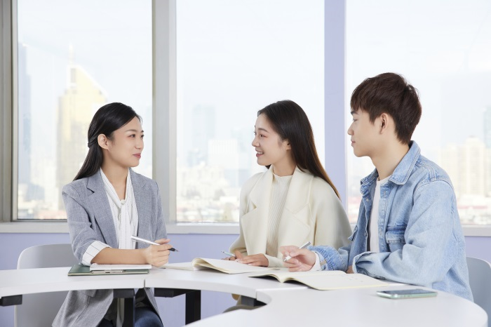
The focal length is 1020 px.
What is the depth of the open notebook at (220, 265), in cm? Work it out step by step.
Edge pixels: (162, 267), (279, 268)
Physical size parallel to the image plane: about 33.0 cm
Apparent size = sqrt((279 - 162)^2 + (268 - 267)^2) = 117 px
Depth = focal length * physical size / apparent size = 1020 * 33.0 / 117 = 287.7 cm
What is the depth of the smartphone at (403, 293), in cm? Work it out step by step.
Edge pixels: (378, 295), (436, 292)
Physical size parallel to the image plane: about 14.3 cm
Apparent size = sqrt((436 - 378)^2 + (295 - 292)^2) = 58 px
Depth = focal length * physical size / apparent size = 1020 * 14.3 / 58 = 251.5 cm
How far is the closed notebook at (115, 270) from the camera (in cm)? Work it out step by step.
Edge pixels: (69, 270), (150, 270)
Physical size parallel to the image plane: about 22.6 cm
Apparent size = 150 - 69 = 81 px
Depth = focal length * physical size / apparent size = 1020 * 22.6 / 81 = 284.6 cm
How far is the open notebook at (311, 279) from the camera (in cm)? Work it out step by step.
Edge pixels: (249, 275), (390, 284)
Physical size parallel to the image plane: about 36.7 cm
Apparent size = sqrt((390 - 249)^2 + (284 - 275)^2) = 141 px
Depth = focal length * physical size / apparent size = 1020 * 36.7 / 141 = 265.5 cm
